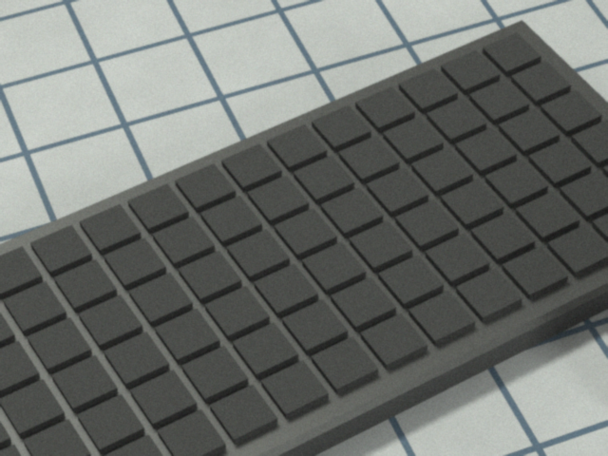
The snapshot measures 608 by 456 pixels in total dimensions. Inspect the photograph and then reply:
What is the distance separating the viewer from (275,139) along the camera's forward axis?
0.683 meters

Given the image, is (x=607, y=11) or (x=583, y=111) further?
(x=607, y=11)

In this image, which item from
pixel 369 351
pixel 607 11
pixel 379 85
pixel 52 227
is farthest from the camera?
pixel 607 11

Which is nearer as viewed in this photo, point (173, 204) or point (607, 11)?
point (173, 204)

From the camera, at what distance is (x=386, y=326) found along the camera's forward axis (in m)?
0.622

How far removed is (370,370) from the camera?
609 millimetres

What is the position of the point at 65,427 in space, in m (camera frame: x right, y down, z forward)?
(-0.076, 0.064, 0.597)

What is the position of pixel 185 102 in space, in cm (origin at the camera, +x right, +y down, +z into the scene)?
(-4.6, -4.9, 72.2)

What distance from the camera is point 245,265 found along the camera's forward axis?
2.106 ft

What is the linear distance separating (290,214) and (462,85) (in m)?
0.090

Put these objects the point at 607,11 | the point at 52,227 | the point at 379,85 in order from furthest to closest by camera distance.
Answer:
the point at 607,11 → the point at 379,85 → the point at 52,227

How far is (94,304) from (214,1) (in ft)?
0.581

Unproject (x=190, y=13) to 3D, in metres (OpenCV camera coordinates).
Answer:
(-0.046, -0.087, 0.758)

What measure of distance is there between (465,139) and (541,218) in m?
0.050

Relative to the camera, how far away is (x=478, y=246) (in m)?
0.649

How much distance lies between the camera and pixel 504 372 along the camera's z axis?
0.629 meters

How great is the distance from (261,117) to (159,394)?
150 mm

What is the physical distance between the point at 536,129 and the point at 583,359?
96 millimetres

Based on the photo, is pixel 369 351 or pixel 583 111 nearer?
pixel 369 351

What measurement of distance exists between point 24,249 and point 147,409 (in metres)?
0.085

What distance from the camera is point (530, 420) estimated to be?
2.019 ft

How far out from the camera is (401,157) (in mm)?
678

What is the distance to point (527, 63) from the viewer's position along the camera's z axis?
709mm
